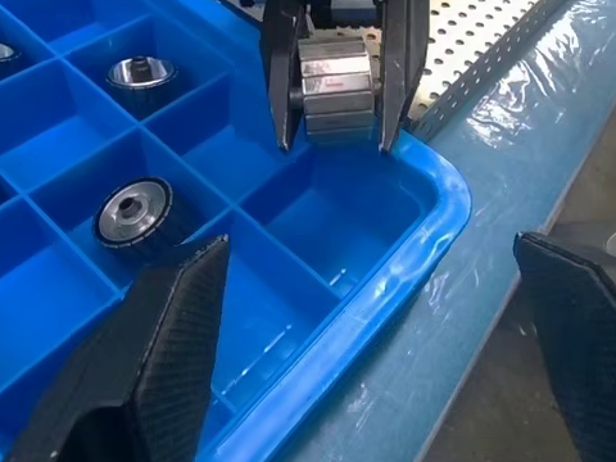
How much larger is the depth of point (137, 69) than that of point (368, 399) in cm? Digits only.
=> 5.2
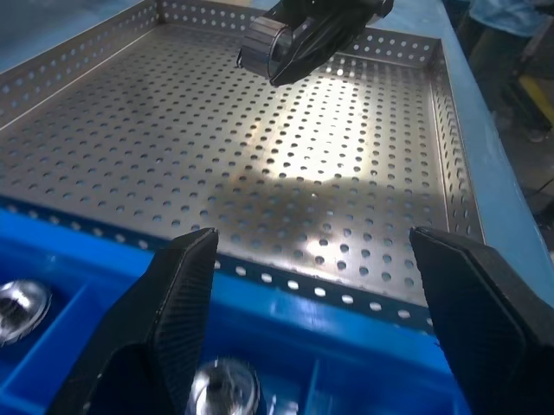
How much larger is the depth of point (251, 224) than that of point (267, 345) in cm? Digits only.
=> 8.9
